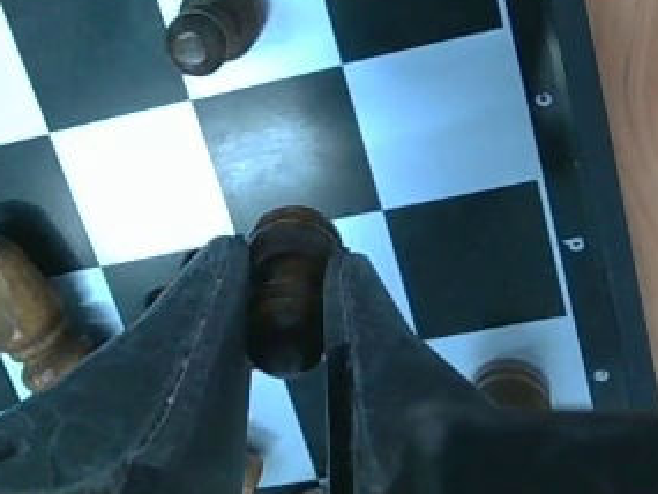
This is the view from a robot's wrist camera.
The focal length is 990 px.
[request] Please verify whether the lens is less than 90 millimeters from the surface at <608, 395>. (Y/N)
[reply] N
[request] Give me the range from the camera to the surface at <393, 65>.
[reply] 189 millimeters
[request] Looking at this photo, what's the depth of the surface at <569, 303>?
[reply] 208 millimeters
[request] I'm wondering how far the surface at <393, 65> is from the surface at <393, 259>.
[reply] 42 millimeters
